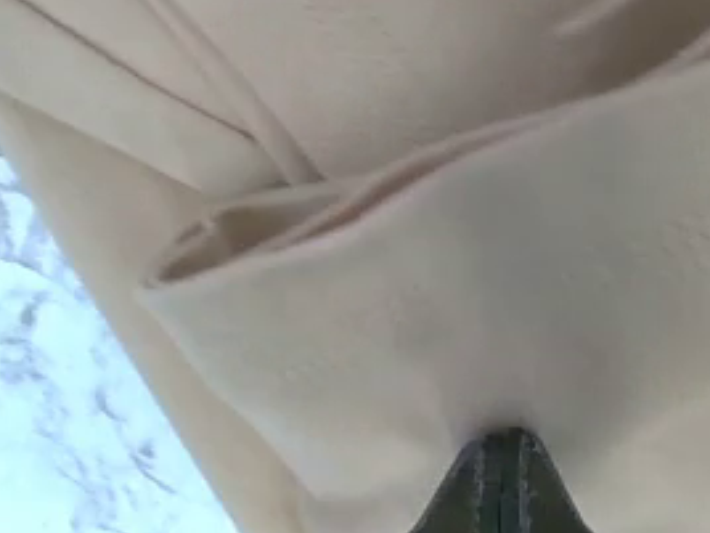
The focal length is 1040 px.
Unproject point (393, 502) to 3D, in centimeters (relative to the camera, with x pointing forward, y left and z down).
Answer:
(17.3, -0.7, 4.0)

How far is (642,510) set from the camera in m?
0.168

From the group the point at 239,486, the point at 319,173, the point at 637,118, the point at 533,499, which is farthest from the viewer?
the point at 239,486

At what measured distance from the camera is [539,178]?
0.486 ft

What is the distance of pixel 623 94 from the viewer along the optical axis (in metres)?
0.142

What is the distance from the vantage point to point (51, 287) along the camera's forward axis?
0.202 m

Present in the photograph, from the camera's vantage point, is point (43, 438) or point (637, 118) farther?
point (43, 438)

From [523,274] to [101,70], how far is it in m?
0.073

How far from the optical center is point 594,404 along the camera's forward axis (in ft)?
0.523

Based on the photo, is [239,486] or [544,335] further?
[239,486]

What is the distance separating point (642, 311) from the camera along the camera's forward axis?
0.151m

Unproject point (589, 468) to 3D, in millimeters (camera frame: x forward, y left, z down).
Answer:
(165, -38, 33)

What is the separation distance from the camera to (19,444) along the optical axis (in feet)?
0.698

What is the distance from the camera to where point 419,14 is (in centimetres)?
15.9

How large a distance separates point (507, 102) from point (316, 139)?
0.100 ft

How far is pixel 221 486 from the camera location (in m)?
0.197

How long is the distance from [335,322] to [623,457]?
52mm

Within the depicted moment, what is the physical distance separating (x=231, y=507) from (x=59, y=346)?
0.146 ft

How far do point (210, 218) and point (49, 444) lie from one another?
0.067m

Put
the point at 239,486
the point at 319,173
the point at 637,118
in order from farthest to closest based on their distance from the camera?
the point at 239,486 → the point at 319,173 → the point at 637,118

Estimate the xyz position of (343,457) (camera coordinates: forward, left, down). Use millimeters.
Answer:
(170, 2, 31)
